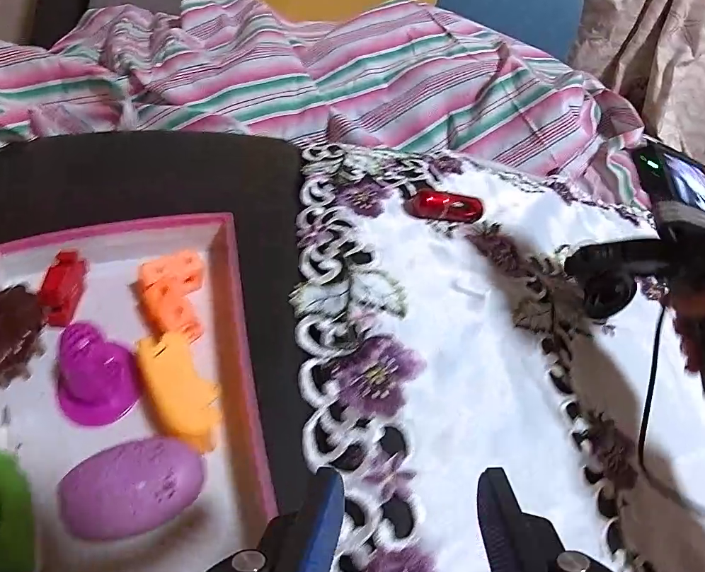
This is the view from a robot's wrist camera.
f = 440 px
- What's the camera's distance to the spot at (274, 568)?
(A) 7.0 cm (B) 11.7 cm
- (A)
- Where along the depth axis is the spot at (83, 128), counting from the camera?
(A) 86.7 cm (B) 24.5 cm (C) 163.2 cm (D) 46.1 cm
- (D)
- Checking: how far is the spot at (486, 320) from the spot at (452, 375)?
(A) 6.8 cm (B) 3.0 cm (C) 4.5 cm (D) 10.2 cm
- (A)
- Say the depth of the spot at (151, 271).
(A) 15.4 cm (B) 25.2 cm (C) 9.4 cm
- (B)
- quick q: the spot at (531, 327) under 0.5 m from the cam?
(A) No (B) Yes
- (B)
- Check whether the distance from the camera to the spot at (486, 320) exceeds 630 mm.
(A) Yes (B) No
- (B)
